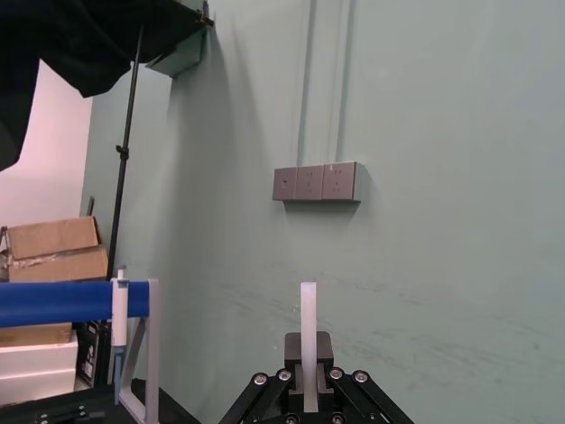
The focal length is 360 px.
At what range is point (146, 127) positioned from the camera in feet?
5.72

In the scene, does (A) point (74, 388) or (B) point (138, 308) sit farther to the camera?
(A) point (74, 388)

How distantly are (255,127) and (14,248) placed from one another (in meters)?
1.27

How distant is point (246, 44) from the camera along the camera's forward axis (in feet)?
3.91

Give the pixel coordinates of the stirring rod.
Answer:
(308, 320)

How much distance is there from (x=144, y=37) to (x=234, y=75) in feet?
1.05

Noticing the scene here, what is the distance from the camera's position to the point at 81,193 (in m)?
2.46

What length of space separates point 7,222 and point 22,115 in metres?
1.45

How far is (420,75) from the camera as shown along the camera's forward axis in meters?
0.73

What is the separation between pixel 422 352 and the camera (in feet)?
2.20

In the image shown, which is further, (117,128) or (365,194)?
(117,128)

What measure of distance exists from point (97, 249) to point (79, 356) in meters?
0.52

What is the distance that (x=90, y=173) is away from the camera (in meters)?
2.37

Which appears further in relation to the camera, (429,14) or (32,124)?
(32,124)

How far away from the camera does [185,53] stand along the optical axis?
137.8 centimetres

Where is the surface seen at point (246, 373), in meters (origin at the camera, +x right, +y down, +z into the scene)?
(-0.104, 0.473, 1.027)

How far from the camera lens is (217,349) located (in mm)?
1144

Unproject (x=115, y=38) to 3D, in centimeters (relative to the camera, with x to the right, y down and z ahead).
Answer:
(-54.6, -57.0, 116.7)
